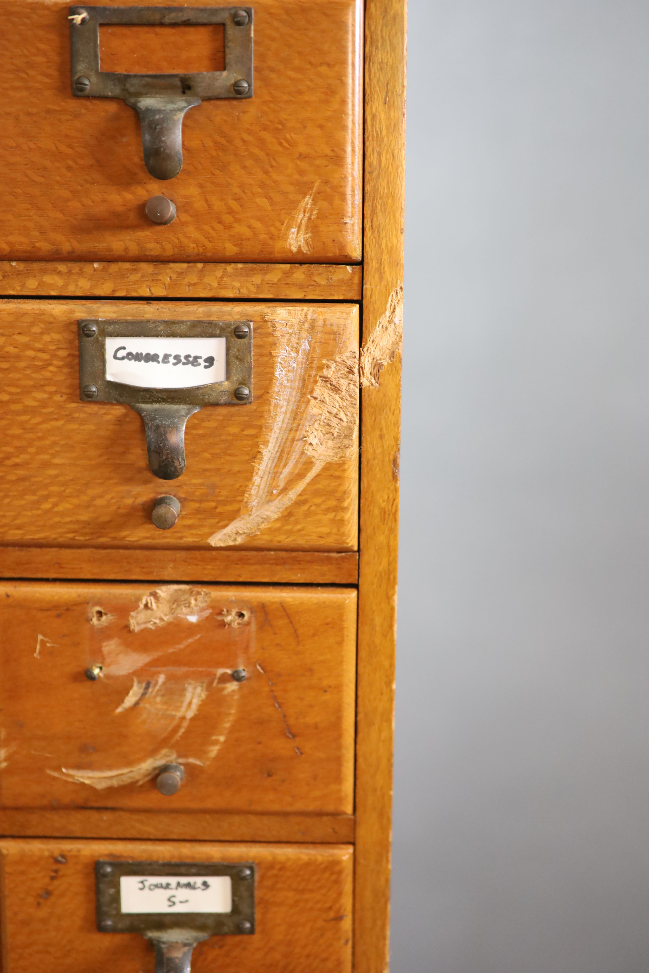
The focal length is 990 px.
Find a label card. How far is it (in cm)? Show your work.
Position in the image: (165, 361)
Endpoints: (106, 361), (225, 362)
Size in pixels = √((225 - 106)² + (362 - 361)²) = 119 px
Real size ≈ 5.1 cm
Distance = focal length × real size / size in pixels = 990 × 5.1 / 119 = 42.4 cm
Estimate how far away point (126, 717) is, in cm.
45.0
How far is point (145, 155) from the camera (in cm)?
41.2
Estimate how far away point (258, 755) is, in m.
0.452
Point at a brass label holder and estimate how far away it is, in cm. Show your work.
Position in the image: (161, 88)
Endpoints: (72, 67), (251, 79)
Size in pixels = √((251 - 72)² + (79 - 67)²) = 179 px
Real size ≈ 7.4 cm
Distance = focal length × real size / size in pixels = 990 × 7.4 / 179 = 40.9 cm
